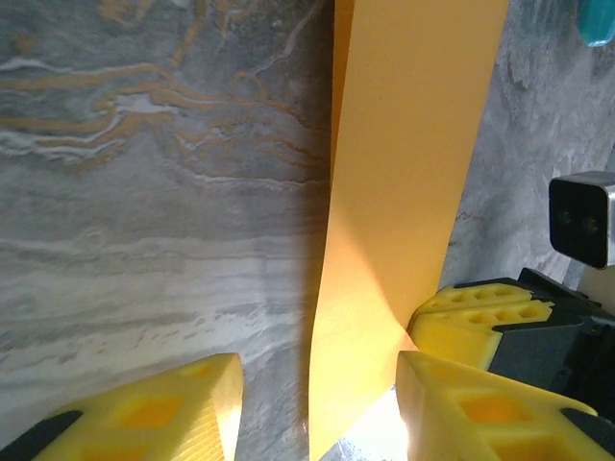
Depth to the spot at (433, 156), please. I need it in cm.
around 15.1 cm
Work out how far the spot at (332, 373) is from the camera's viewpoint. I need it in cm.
around 15.3 cm
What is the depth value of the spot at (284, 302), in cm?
around 11.9 cm
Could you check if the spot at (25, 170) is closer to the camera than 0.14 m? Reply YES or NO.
YES
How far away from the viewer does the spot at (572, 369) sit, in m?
around 0.173 m
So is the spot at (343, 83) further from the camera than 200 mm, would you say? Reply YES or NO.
NO
